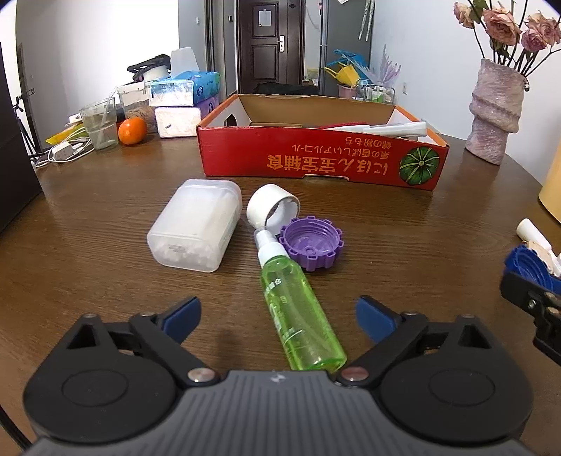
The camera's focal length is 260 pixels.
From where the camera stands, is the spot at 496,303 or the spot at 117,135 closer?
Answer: the spot at 496,303
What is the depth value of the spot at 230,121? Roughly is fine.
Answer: 16 inches
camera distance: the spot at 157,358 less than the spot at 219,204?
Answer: yes
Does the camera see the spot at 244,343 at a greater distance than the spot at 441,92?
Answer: no
